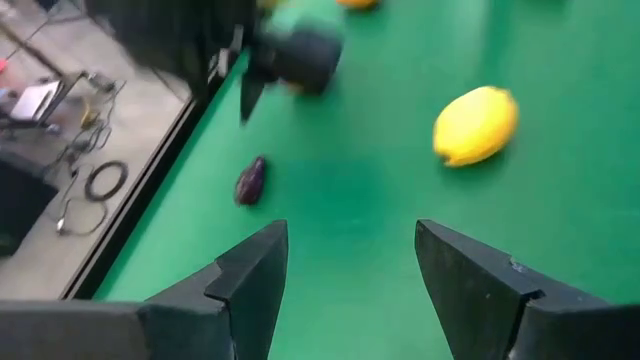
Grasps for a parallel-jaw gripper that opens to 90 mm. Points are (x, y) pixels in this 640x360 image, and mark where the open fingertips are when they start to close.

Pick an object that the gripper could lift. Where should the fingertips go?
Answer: [[229, 190], [277, 179]]

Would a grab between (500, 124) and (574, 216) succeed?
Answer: No

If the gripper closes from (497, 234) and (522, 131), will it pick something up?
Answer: No

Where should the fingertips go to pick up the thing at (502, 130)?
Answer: [[423, 137], [530, 135]]

